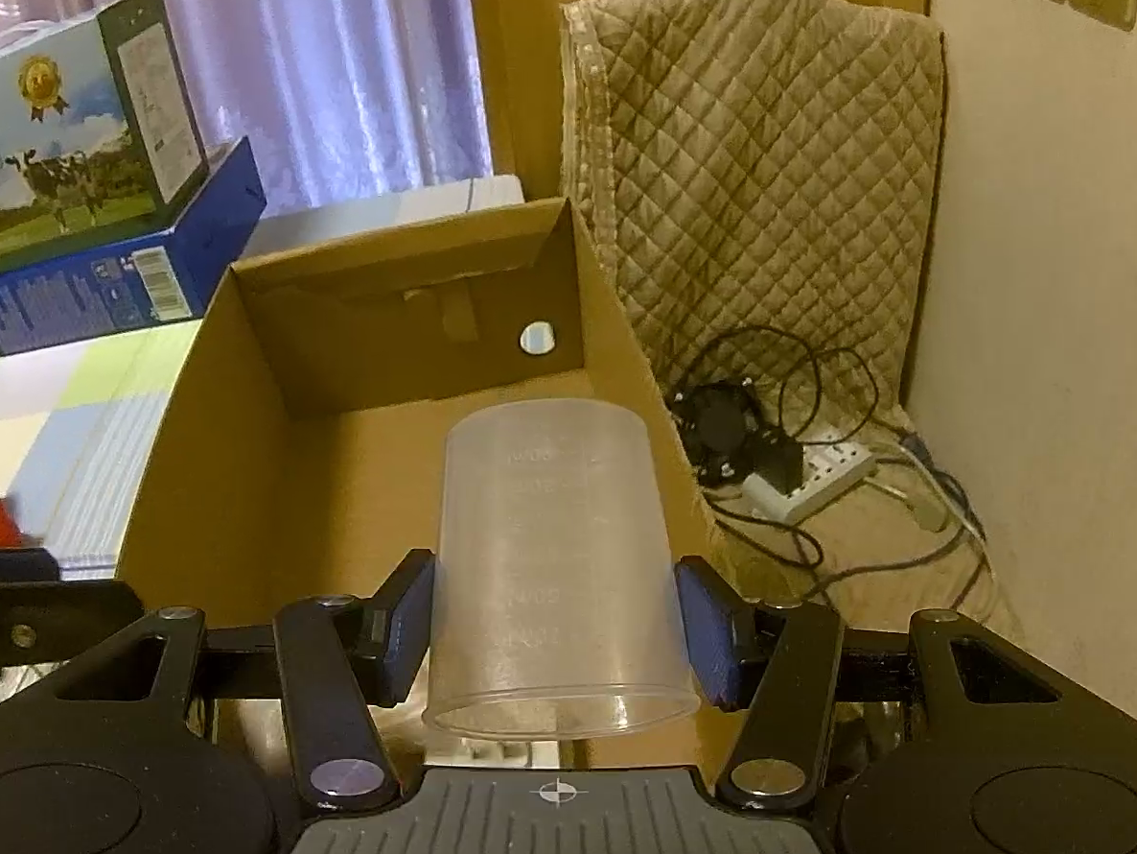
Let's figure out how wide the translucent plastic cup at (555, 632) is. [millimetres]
Just about 43 mm.
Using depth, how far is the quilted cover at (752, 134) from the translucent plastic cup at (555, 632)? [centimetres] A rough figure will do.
67 cm or so.
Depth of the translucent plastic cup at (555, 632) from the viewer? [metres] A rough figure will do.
Looks like 0.12 m.
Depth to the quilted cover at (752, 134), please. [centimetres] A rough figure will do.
Depth: 68 cm.
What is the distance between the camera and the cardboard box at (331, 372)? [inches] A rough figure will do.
Depth: 18 in.
